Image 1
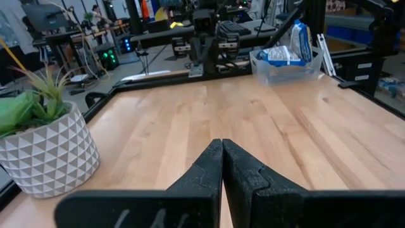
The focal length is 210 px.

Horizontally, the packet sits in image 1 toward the right.
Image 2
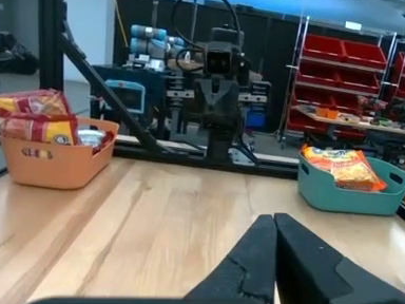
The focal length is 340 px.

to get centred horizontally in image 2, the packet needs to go right.
